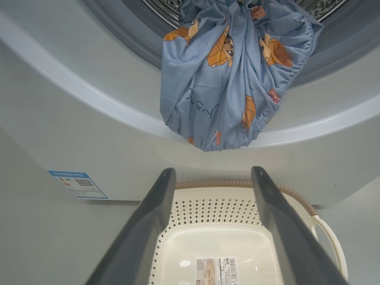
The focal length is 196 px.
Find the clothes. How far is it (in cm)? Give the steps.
Position in the image: (230, 79)
Edge pixels: (173, 31), (282, 97)
Apparent span = sqrt((282 - 173)**2 + (97 - 31)**2) = 127 px
Real span ~ 12.4 cm
Depth = focal length * real span / apparent span = 196 * 12.4 / 127 = 19.1 cm
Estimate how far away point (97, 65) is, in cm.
20.8
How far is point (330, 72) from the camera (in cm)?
21.1
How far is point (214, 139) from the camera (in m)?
0.228
